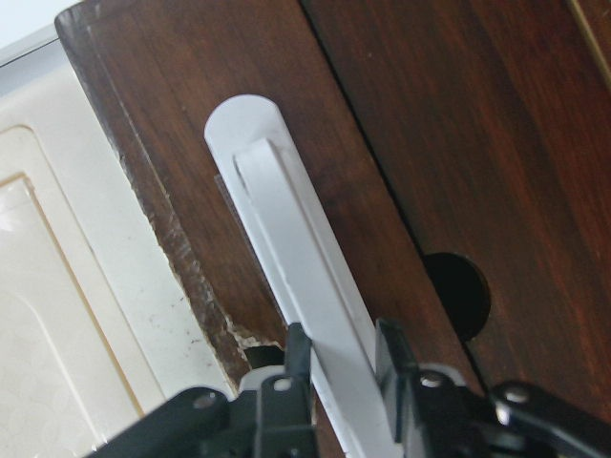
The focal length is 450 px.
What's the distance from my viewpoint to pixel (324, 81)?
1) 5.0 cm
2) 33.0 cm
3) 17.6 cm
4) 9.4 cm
3)
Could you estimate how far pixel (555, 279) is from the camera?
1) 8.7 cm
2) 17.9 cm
2)
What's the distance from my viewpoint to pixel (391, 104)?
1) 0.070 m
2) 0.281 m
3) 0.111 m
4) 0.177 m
4)
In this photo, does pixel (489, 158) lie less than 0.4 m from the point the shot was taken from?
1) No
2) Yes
2)
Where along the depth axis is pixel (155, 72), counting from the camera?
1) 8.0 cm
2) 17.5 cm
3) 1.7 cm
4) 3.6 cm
2)
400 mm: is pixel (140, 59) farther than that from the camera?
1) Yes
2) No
2)
